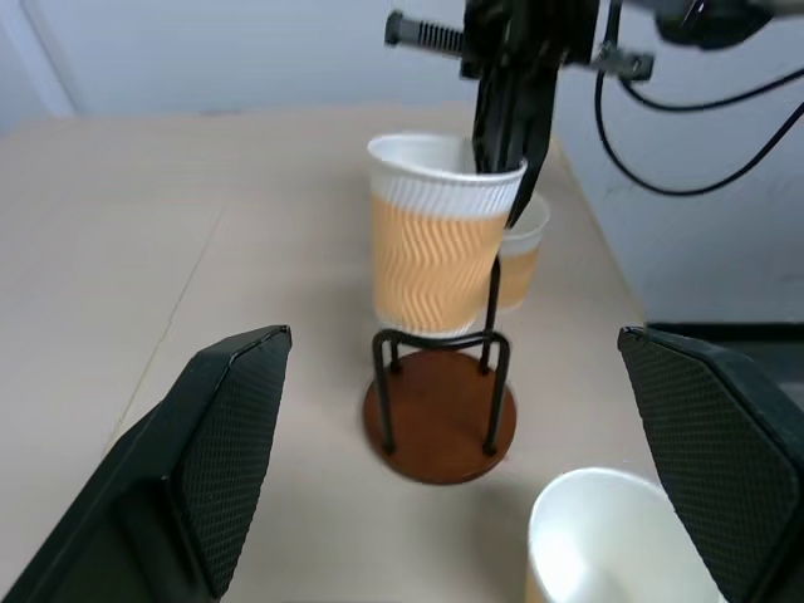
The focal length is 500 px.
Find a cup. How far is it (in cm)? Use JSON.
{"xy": [440, 212], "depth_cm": 21.9}
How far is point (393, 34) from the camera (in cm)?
24.6
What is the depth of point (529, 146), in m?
0.23
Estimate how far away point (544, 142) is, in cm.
23.3
